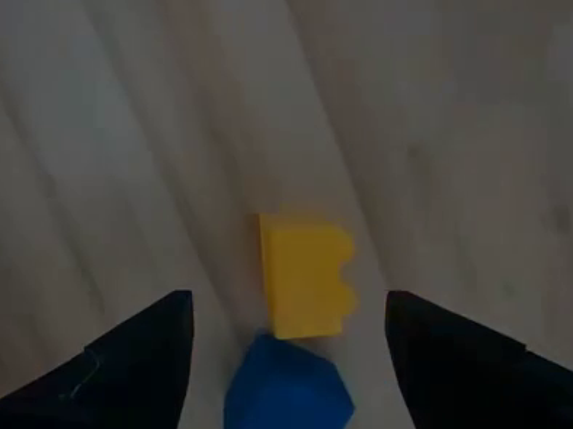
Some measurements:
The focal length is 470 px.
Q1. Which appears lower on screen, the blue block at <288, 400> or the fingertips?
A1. the blue block at <288, 400>

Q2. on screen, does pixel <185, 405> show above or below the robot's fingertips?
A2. below

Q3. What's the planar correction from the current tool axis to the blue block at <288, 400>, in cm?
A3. right: 0.1 cm, down: 4.0 cm

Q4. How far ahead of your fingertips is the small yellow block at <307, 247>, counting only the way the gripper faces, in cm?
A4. 2.5 cm

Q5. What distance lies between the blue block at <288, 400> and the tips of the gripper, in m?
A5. 0.044 m

